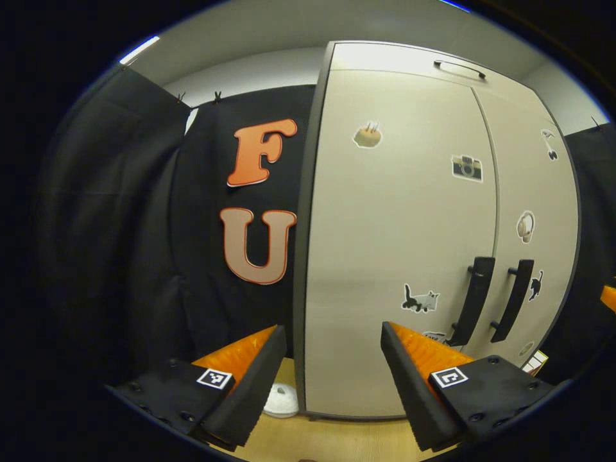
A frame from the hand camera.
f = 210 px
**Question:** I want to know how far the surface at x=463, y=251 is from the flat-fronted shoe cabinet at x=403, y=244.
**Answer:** roughly 0.104 metres

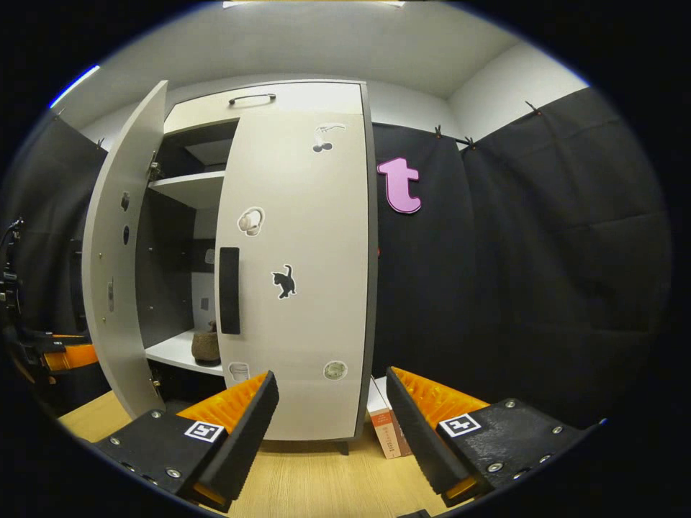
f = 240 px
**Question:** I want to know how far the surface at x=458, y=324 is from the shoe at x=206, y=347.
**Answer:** roughly 0.933 metres

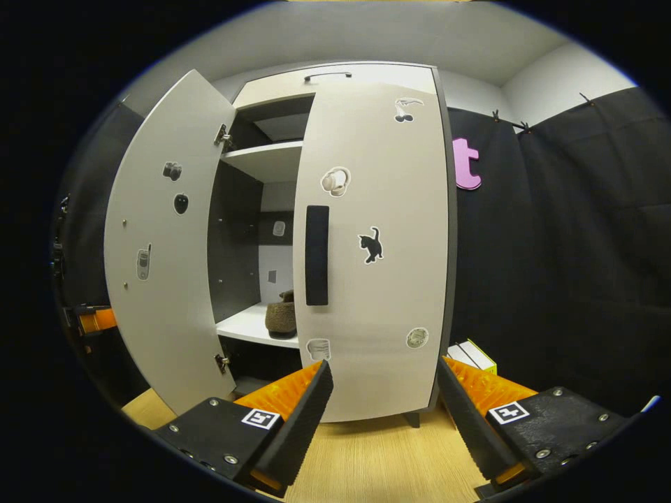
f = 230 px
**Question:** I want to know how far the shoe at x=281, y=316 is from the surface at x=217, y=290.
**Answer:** roughly 0.209 metres

